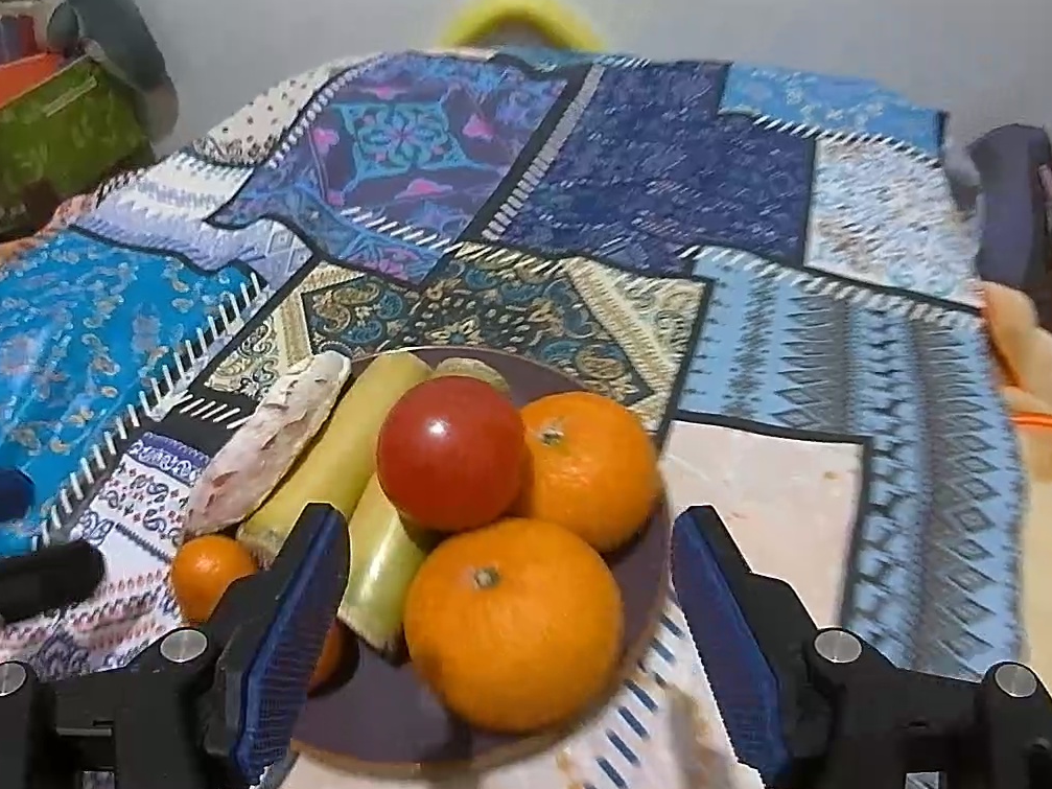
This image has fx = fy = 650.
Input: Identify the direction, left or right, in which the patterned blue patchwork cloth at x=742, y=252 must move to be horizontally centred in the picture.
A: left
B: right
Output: A: left
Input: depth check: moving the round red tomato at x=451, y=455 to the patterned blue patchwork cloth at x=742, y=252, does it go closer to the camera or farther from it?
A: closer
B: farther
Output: B: farther
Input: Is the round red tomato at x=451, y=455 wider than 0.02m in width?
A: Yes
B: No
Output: A: Yes
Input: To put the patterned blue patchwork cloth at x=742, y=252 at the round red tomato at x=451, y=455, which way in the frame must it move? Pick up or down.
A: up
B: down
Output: B: down
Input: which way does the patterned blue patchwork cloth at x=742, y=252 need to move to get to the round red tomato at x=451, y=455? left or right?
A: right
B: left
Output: B: left
